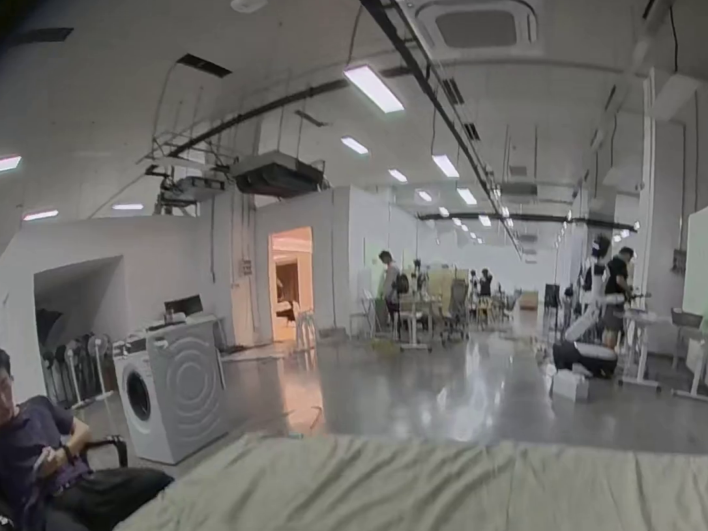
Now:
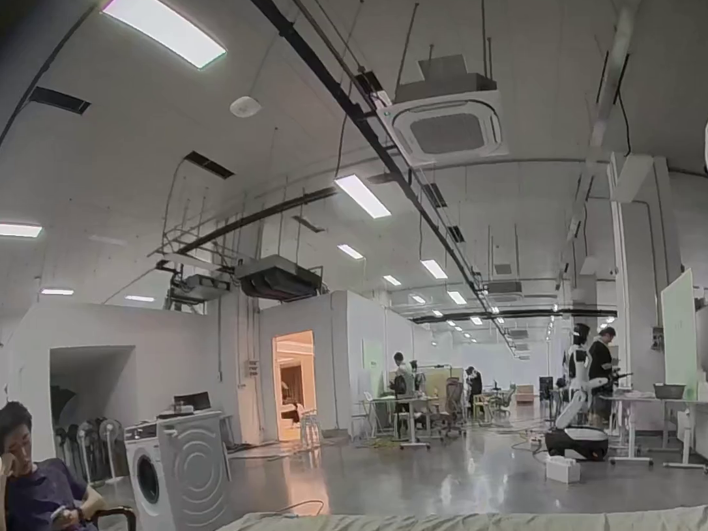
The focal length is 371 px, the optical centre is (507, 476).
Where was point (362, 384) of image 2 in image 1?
[362, 282]
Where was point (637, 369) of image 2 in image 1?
[654, 290]
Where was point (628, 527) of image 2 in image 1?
[659, 473]
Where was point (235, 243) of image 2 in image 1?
[230, 141]
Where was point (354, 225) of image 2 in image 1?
[362, 119]
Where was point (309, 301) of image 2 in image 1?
[309, 197]
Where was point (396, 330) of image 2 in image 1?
[399, 226]
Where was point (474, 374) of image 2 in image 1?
[484, 278]
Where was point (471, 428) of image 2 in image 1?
[473, 331]
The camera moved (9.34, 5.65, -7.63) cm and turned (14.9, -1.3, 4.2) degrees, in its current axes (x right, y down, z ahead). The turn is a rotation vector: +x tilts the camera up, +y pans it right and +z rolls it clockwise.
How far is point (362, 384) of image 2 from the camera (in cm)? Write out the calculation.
In image 1: (362, 282)
Lens distortion: too large to triangulate
Estimated depth ≈ 700.1 cm
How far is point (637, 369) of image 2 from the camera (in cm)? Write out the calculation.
In image 1: (654, 290)
Lens distortion: too large to triangulate
Estimated depth ≈ 551.6 cm
